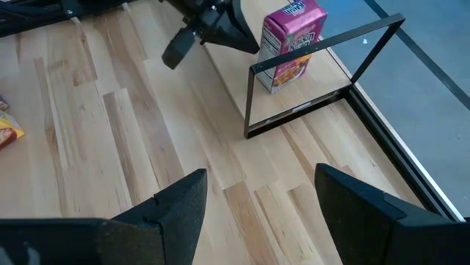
* **fingertip plane to the small magenta-pink cardboard cereal box at 292,26:** 21.5 cm
* **lateral correction for the small magenta-pink cardboard cereal box at 292,26:** right
